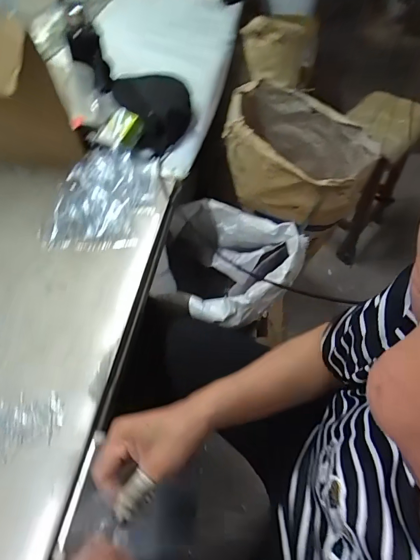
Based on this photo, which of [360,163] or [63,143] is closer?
[63,143]

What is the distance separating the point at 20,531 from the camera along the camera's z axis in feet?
1.20

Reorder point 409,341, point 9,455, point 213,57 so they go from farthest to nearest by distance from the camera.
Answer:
point 213,57 > point 9,455 > point 409,341

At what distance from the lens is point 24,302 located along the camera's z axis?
534 millimetres

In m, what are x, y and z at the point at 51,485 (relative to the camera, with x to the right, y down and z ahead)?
(-0.163, 0.212, 0.388)

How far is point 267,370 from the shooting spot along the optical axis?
1.421 feet

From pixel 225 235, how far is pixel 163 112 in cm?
27.6

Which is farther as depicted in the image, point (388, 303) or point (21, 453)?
point (21, 453)

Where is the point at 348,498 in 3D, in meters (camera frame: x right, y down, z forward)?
(0.109, 0.172, 0.297)

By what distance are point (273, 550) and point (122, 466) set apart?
27.7 centimetres

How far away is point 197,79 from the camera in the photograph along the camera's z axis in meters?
1.27

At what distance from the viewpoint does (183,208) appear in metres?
0.82

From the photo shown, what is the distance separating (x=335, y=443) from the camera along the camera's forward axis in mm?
335

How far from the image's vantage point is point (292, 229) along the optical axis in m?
0.73

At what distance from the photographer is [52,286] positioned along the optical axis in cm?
55.7

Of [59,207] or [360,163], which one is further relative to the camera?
[360,163]

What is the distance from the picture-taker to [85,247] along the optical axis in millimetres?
593

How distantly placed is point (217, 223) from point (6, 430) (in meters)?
0.55

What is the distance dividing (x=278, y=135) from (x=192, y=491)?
3.171ft

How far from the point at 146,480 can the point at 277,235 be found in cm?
51.3

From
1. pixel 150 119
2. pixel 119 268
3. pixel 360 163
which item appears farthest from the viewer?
pixel 360 163

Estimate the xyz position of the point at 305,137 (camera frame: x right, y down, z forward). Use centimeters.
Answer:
(28.2, -42.0, 111.2)

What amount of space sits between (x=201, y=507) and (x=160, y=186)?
517 mm
